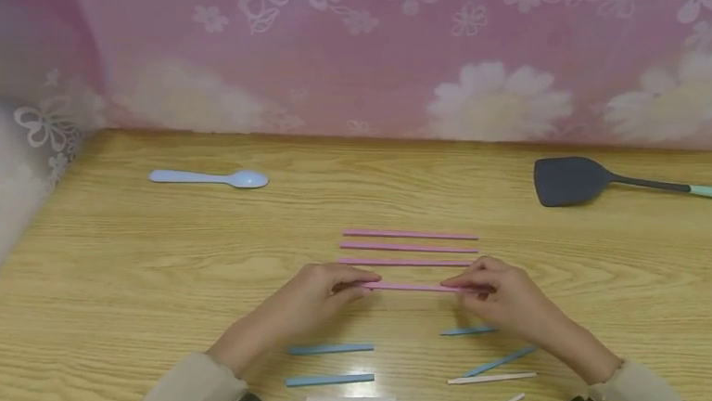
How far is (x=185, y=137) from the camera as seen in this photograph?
2.296ft

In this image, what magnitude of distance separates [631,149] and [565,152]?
10.7 cm

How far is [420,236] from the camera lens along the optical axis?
0.558 meters

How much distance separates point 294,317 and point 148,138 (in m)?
0.448

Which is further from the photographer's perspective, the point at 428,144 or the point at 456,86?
the point at 428,144

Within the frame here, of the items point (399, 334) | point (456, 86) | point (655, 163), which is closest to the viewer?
point (399, 334)

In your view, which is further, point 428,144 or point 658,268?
point 428,144

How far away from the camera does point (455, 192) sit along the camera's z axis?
1.988 feet

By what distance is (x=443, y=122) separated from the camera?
23.62 inches

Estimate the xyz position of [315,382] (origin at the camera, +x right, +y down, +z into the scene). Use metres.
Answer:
(-0.039, 0.200, 0.452)

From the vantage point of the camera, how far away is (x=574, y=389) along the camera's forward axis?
1.431 feet

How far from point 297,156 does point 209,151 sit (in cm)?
13.2

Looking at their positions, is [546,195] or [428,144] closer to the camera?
[546,195]

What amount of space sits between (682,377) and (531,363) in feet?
0.514

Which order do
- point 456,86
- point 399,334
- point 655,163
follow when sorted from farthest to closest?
point 655,163 > point 456,86 > point 399,334

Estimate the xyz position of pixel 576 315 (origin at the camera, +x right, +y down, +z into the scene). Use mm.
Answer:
(249, 144, 484)

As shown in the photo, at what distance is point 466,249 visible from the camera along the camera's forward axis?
54.5cm

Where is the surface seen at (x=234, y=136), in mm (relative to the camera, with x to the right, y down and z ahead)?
(-184, -108, 702)

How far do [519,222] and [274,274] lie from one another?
0.316 metres

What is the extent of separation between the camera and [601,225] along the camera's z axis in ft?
1.823

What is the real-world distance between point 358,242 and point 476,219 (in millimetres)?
158

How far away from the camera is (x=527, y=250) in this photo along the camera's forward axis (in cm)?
53.6

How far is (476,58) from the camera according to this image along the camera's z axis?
497 mm
